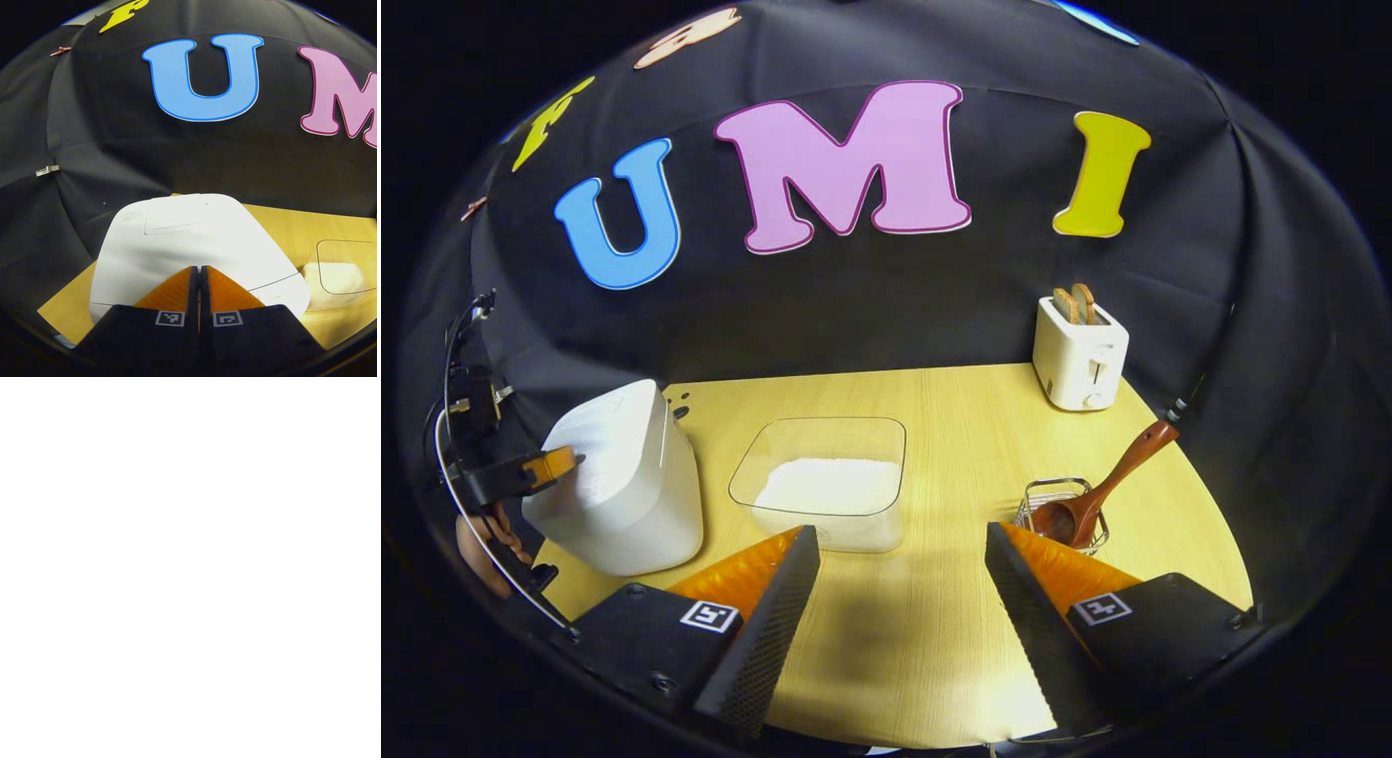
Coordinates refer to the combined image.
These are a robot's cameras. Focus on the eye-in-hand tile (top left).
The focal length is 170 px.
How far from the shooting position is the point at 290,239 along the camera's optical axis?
0.400 metres

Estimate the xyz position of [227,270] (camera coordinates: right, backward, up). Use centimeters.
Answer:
(4.0, -15.3, -9.7)

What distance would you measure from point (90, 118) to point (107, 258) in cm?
60.2

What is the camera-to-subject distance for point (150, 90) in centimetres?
40.2

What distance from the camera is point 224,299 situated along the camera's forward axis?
81 millimetres

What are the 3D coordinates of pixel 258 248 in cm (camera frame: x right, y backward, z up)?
(8.3, -17.5, -8.2)

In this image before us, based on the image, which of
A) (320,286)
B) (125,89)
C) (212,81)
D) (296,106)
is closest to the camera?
(320,286)

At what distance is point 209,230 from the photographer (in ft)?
0.719

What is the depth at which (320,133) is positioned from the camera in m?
0.312

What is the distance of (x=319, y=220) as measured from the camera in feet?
1.462

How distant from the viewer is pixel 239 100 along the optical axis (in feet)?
1.145

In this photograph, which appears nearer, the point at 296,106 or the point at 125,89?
the point at 296,106

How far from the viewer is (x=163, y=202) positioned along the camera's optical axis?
295 millimetres

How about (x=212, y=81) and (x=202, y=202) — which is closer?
(x=202, y=202)

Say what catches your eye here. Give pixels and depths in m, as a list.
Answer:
- white rice cooker (189, 246): 0.194 m

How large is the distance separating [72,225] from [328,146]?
97.0cm

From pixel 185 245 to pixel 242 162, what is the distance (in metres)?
0.356

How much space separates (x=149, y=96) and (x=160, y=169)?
290mm
